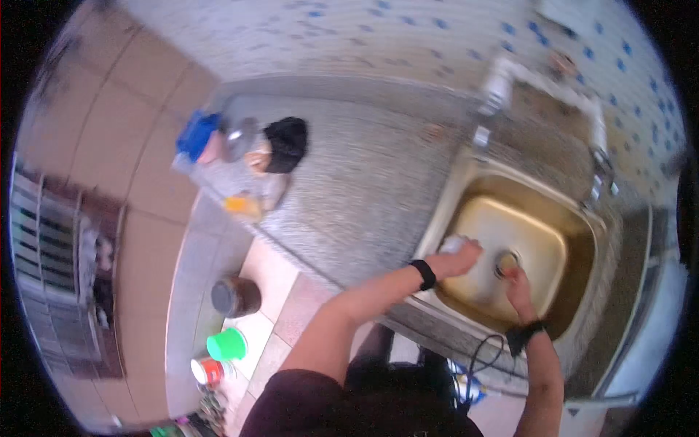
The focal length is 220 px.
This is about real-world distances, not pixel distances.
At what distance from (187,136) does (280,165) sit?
3.064 ft

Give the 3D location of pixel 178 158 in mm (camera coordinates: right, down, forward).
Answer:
(-1199, -382, 1141)

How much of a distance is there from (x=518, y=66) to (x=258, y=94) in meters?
1.087

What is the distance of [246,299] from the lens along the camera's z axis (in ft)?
5.878

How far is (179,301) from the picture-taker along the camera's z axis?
1452 millimetres

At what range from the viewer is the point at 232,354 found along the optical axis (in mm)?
1679

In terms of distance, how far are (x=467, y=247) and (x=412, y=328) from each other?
0.248 metres

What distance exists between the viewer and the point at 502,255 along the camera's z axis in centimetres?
60.9

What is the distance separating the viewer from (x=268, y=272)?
1.702 metres

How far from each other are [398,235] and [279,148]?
52.6cm

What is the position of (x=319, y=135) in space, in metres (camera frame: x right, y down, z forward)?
(-0.128, -0.289, 0.775)

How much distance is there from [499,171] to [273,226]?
74.2 centimetres

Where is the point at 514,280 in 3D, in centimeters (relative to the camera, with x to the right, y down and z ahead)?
(41.0, 16.7, 44.8)

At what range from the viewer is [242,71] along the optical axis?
87.6cm

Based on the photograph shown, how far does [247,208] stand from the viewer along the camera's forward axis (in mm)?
685

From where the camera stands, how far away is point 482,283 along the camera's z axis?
2.080ft

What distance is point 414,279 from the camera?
39.8 cm

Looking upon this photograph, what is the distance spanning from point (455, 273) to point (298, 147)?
644mm
